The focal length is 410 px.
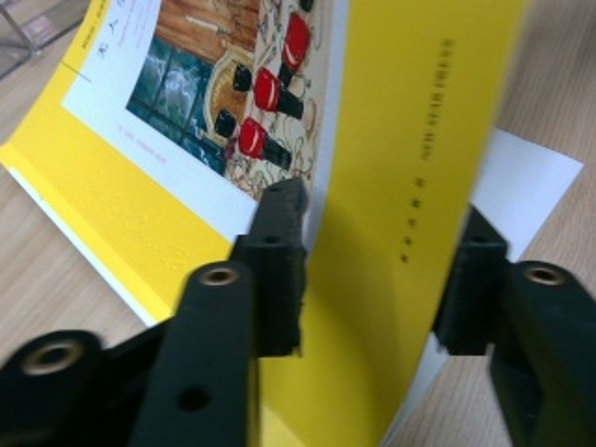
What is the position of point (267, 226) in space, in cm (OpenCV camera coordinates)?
(-0.7, 0.1, 8.9)

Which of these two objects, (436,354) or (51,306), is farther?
(51,306)

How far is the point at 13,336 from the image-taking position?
16.2 cm

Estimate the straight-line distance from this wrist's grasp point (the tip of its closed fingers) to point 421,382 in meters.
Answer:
0.052

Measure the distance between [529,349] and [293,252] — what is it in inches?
1.78

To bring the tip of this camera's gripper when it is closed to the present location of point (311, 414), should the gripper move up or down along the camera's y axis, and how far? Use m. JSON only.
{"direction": "down", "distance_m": 0.055}

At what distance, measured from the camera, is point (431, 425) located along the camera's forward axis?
0.114 meters

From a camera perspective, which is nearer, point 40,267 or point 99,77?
point 40,267

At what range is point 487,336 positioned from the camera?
7.8 cm

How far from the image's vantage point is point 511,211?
147mm

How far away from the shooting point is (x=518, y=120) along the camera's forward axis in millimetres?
172

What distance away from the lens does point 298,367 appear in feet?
0.401

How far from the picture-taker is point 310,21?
12.9cm

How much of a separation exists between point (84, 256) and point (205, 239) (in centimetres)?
5.5

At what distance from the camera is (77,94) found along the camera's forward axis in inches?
8.45

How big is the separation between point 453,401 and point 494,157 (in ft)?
0.328

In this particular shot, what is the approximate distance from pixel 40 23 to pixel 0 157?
149 millimetres

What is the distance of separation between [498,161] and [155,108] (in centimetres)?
15.1

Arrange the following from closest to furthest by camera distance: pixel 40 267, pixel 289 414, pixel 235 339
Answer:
pixel 235 339 < pixel 289 414 < pixel 40 267

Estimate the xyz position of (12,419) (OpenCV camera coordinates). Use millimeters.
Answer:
(-34, 24, 51)

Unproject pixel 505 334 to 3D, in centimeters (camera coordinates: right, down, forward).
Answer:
(3.7, 2.0, 6.8)

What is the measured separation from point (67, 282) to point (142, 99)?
3.39 inches

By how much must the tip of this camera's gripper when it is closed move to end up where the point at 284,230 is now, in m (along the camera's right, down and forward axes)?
(-0.022, -0.001, -0.023)

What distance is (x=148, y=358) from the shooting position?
73 mm

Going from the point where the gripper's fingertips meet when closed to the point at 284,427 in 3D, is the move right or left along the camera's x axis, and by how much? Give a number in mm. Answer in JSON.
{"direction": "left", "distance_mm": 23}

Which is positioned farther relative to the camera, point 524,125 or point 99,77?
point 99,77

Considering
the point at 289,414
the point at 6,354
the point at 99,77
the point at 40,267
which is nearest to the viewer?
the point at 289,414
